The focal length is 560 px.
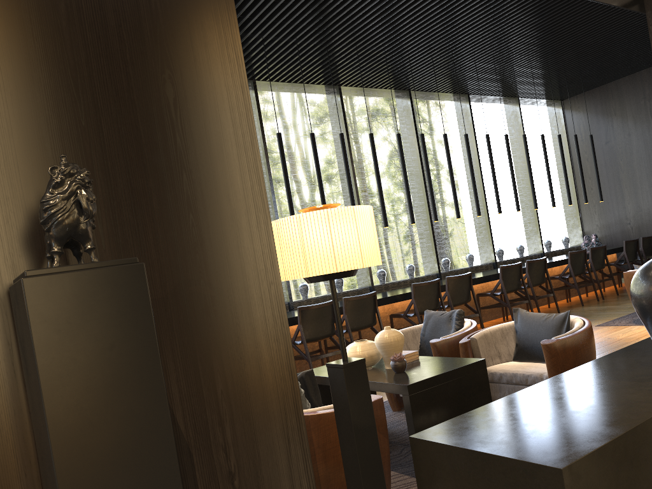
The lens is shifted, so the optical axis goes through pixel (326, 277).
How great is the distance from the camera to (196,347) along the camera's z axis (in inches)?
61.7

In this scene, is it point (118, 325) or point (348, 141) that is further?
point (348, 141)

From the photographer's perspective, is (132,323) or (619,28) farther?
(619,28)

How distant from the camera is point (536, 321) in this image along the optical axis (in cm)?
354

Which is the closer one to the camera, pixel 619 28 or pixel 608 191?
pixel 619 28

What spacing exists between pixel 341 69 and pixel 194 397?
23.9 feet

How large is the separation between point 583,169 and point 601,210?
95 cm

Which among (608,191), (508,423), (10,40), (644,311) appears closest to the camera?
(10,40)

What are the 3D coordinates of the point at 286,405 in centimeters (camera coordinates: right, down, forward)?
(-12, 39, 171)

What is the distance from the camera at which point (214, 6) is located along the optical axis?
66.6 inches

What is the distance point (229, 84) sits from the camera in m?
1.70

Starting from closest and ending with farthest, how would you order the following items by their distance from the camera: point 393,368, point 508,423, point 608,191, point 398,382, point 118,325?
point 118,325, point 508,423, point 398,382, point 393,368, point 608,191

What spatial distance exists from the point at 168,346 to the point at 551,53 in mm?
9197

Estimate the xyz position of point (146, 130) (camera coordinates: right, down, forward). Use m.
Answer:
(-0.49, -0.40, 1.54)

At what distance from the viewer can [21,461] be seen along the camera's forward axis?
131cm

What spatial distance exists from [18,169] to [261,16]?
5.40 m

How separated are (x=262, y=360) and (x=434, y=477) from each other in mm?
697

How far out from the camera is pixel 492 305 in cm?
776

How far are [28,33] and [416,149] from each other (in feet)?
28.5

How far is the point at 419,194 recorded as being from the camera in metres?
9.60

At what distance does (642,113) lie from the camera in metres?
10.9

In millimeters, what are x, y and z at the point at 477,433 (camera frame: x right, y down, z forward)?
(491, 504, 1829)

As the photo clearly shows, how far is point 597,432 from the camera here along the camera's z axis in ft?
5.43
